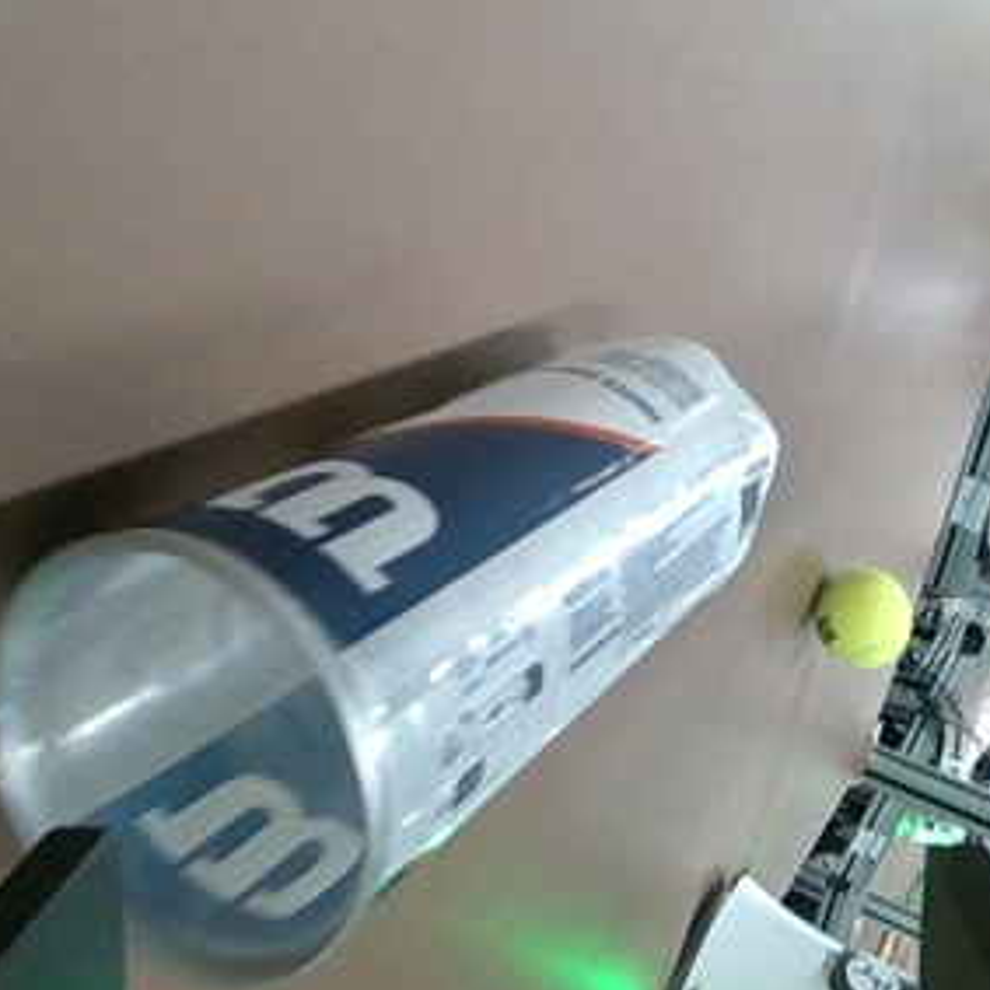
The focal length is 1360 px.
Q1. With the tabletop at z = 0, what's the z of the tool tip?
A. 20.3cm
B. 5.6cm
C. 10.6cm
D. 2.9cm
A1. C

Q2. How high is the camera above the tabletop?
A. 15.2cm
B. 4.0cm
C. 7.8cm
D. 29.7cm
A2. A

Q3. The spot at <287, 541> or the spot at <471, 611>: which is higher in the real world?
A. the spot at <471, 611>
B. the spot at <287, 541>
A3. A

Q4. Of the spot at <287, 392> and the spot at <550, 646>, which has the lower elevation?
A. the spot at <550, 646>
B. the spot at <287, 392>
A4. B

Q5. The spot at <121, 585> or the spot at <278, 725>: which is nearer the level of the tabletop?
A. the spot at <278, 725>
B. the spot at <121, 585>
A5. B

